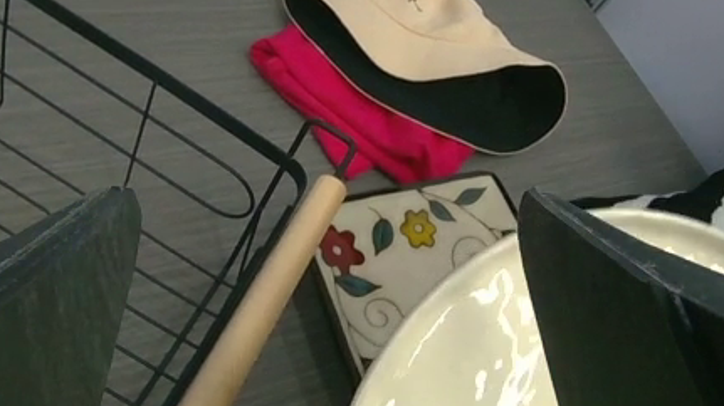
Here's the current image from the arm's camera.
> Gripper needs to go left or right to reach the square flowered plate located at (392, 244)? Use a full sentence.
To line up with the square flowered plate located at (392, 244), the gripper must shift right.
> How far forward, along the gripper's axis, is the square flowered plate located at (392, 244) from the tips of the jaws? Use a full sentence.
For the fingertips to be even with the square flowered plate located at (392, 244), the arm must advance 18.7 cm.
